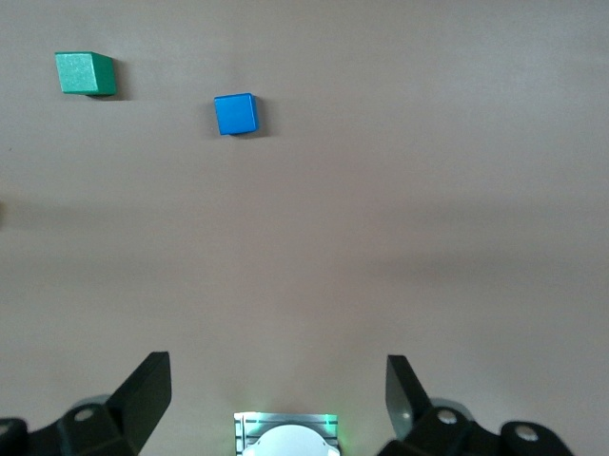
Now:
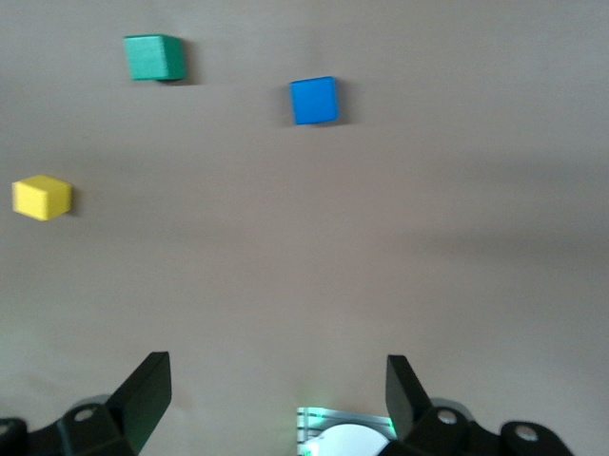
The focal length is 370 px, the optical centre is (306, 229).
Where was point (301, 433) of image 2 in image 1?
[239, 442]
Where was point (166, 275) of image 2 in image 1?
[95, 287]
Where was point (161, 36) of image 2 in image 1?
[91, 54]
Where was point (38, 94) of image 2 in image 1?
out of view
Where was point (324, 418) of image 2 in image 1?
[260, 423]
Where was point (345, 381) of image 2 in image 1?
[279, 381]
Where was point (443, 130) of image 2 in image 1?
[350, 141]
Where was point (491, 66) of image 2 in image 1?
[384, 89]
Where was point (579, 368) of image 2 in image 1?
[480, 347]
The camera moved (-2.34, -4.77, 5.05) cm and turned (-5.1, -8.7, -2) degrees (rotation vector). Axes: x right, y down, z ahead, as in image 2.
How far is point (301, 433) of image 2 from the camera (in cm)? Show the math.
In image 1: (239, 442)
Lens distortion: small
Corrected for the turn = (239, 442) rotated by (5.1, 8.7, 2) degrees = (291, 396)
Disparity in y = 396 - 433 = -37 px
Pixels from centre = 396 - 229 = 167 px
Depth = (focal length · move down - pixels from centre · move ahead) / disparity = (370 · (-4.77) - 167 · 5.05) / (-37) = (-1764.9 - 843.35) / (-37) = -2608.25 / (-37) = 70.5 cm
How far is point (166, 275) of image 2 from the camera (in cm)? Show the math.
In image 1: (95, 287)
Lens distortion: small
Corrected for the turn = (95, 287) rotated by (5.1, 8.7, 2) degrees = (164, 245)
Disparity in y = 245 - 275 = -30 px
Pixels from centre = 245 - 229 = 16 px
Depth = (focal length · move down - pixels from centre · move ahead) / disparity = (370 · (-4.77) - 16 · 5.05) / (-30) = (-1764.9 - 80.8) / (-30) = -1845.7 / (-30) = 61.5 cm
